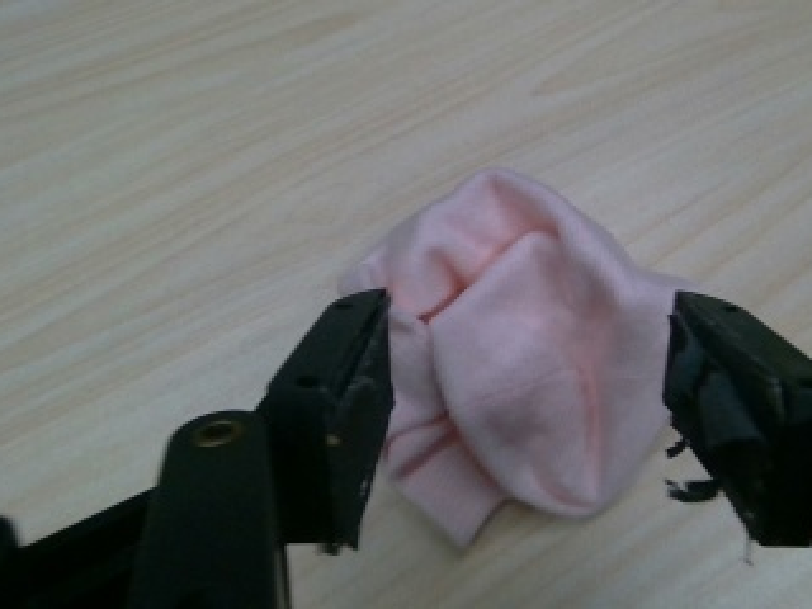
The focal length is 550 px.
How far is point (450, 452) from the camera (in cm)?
13.4
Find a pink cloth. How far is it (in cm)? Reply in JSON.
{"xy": [531, 310], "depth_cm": 11.4}
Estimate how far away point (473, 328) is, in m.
0.113
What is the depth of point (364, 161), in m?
0.165
